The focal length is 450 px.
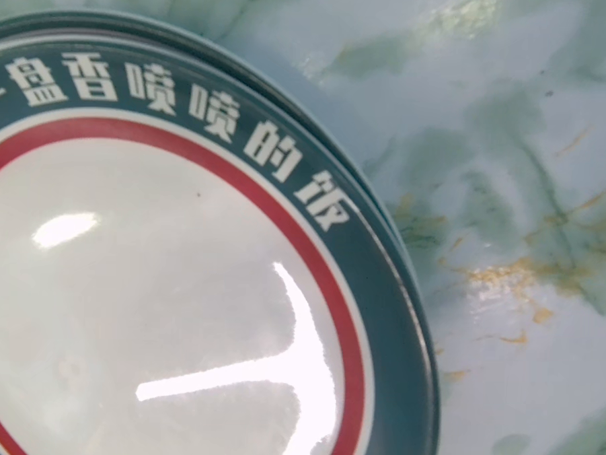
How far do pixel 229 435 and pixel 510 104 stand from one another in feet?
0.380

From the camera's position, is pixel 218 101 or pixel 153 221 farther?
pixel 153 221

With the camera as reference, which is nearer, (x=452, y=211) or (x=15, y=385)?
(x=452, y=211)

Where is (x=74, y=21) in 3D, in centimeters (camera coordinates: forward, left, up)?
(9.4, 5.1, 4.4)

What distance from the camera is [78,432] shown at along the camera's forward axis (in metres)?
0.152

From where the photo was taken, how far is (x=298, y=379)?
0.130 metres

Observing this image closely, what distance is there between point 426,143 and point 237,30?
5.3 cm

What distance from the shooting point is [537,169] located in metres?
0.118

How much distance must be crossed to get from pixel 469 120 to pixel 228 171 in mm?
57

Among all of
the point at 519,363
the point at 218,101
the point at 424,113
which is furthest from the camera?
the point at 519,363

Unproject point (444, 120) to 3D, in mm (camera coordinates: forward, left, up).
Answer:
(115, -32, 24)

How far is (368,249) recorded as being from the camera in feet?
0.337

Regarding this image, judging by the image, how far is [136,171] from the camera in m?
0.114

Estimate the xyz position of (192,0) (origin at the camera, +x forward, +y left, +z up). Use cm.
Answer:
(11.0, 2.8, 5.3)

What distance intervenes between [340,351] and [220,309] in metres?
0.034

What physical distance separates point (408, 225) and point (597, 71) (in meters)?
0.048

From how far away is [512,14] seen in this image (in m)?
0.107

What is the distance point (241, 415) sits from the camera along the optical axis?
0.139 meters

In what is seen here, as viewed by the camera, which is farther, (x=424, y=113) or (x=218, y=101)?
(x=424, y=113)

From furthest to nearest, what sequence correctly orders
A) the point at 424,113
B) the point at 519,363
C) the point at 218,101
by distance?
the point at 519,363 > the point at 424,113 > the point at 218,101

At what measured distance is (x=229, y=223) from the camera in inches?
4.57

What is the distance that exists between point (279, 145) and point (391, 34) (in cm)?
3.8

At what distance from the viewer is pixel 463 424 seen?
0.145 metres
